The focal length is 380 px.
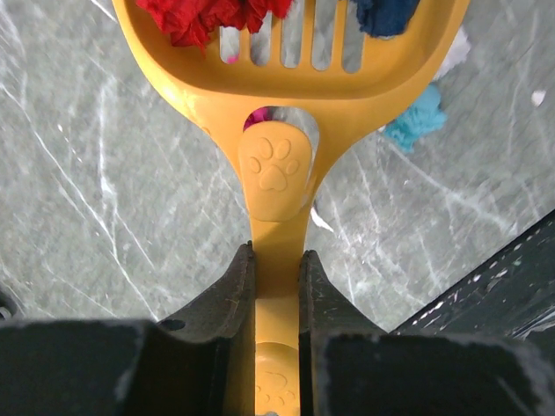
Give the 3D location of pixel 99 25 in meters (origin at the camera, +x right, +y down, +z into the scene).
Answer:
(-0.134, -0.138, 0.296)

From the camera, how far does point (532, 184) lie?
264mm

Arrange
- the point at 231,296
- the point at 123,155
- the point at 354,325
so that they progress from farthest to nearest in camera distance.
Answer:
the point at 123,155 → the point at 231,296 → the point at 354,325

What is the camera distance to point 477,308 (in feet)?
0.980

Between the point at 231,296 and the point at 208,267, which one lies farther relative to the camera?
the point at 208,267

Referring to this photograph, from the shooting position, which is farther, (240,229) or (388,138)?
(240,229)

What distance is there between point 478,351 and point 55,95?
36.4 centimetres

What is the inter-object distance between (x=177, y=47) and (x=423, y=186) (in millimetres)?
216

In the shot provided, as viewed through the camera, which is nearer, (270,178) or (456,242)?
(270,178)

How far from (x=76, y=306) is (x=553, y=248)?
424mm

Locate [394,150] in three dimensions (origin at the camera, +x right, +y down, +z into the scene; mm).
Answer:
(87, -42, 278)

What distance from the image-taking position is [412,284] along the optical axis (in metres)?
0.305

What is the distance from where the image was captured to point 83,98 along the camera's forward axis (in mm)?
315

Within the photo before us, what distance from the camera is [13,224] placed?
0.366 meters

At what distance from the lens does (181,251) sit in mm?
339

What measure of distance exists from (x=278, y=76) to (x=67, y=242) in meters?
0.314

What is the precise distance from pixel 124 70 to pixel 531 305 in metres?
0.371

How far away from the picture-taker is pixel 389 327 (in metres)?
0.321

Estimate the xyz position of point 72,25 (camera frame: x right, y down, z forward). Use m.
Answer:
(-0.157, -0.140, 0.300)

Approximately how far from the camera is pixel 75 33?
30.1 centimetres

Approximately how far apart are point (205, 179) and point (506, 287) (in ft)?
0.841

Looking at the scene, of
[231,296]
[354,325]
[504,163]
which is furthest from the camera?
[504,163]

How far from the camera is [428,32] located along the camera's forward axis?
10.9cm
